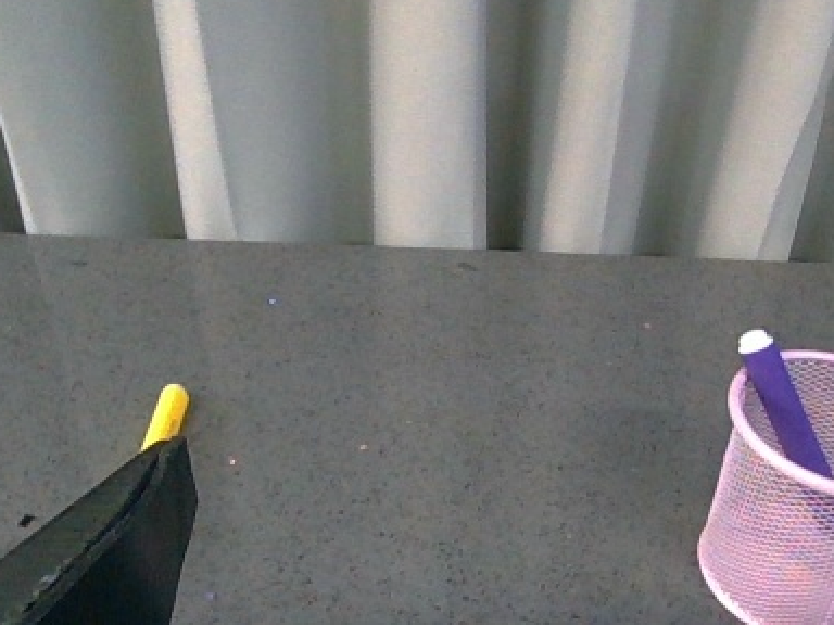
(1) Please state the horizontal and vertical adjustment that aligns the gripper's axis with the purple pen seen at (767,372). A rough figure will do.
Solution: 0.12 meters right, 0.14 meters down
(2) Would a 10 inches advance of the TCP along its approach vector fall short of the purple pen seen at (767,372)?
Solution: nope
